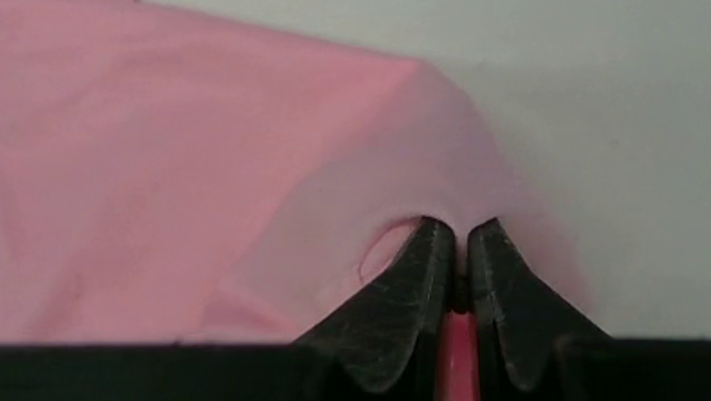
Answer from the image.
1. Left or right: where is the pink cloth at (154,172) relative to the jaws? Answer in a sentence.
To center on the pink cloth, the arm must translate left.
